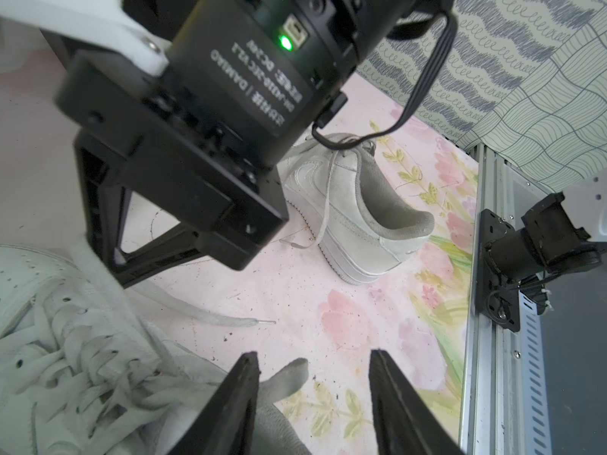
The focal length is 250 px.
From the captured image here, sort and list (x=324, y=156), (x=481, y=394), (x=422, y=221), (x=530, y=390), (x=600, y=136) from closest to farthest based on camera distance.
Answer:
(x=422, y=221), (x=324, y=156), (x=481, y=394), (x=530, y=390), (x=600, y=136)

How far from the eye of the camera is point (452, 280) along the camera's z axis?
37.4 cm

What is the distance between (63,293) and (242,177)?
0.536 ft

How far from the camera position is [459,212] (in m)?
0.450

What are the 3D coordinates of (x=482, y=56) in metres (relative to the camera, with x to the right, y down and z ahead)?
(0.354, -0.317, 0.482)

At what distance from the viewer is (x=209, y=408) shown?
0.070 m

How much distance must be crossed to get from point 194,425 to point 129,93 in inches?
3.08

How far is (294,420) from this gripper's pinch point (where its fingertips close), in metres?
0.185

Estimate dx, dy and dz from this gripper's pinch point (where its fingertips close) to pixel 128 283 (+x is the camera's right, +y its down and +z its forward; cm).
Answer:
(-9.3, -2.1, 3.9)

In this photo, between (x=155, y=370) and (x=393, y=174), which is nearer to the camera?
(x=155, y=370)

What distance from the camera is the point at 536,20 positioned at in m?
0.416

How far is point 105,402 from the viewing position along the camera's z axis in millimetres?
131

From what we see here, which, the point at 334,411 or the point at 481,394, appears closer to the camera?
the point at 334,411

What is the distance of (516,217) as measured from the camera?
49.6 centimetres

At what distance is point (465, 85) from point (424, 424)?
65.7cm

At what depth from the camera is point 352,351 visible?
28.3cm

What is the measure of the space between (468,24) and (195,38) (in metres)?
0.594

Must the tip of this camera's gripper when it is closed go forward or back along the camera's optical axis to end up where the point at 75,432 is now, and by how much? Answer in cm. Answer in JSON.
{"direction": "forward", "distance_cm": 3.8}

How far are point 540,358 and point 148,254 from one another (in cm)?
50.5

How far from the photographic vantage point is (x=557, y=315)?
407 millimetres

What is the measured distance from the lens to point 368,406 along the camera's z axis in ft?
0.865

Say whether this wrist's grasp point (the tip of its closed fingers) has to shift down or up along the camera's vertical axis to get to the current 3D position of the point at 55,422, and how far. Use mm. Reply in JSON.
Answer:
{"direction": "down", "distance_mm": 48}

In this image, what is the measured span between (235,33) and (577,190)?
38.1 centimetres

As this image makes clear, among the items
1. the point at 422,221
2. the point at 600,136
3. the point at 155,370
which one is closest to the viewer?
the point at 155,370

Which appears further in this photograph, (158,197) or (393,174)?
(393,174)

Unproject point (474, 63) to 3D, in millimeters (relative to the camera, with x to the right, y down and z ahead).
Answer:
(347, -312, 495)

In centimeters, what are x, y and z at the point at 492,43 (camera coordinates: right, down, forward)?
(36.1, -32.7, 46.2)
